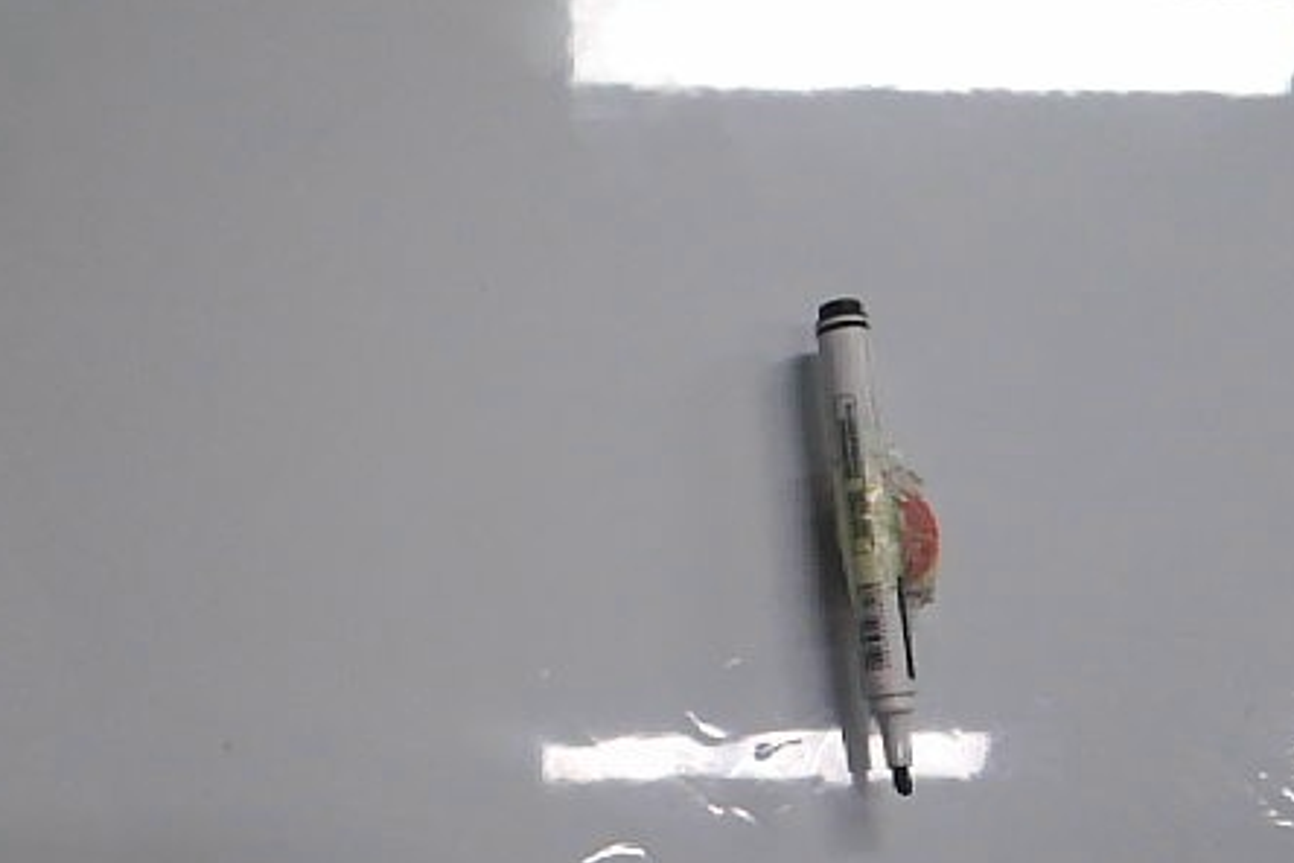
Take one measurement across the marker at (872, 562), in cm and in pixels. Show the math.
Real size ≈ 13.6 cm
Edges: (843, 302), (898, 792)
Apparent size = √((898 - 843)² + (792 - 302)²) = 493 px
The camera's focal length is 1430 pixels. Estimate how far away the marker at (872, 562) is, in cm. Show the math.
Depth = focal length · real size / apparent size = 1430 · 13.6 / 493 = 39.4 cm
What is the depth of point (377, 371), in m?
0.400
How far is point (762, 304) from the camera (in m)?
0.419
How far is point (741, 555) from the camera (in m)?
0.404
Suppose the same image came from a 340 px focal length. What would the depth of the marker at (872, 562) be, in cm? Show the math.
Depth = focal length · real size / apparent size = 340 · 13.6 / 493 = 9.4 cm
